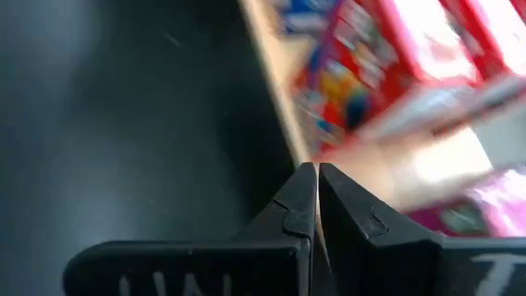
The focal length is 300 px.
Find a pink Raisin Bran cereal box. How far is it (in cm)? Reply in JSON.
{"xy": [504, 208], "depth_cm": 11.7}
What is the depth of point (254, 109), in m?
0.39
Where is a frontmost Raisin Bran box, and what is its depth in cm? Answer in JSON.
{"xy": [389, 73], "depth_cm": 14.2}
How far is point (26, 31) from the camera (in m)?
0.33
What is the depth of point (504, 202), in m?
0.12
